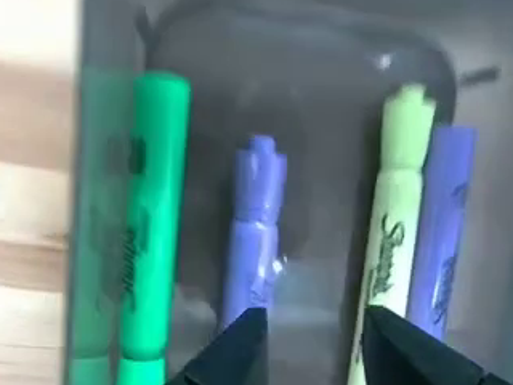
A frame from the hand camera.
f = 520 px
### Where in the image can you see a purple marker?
(254, 238)

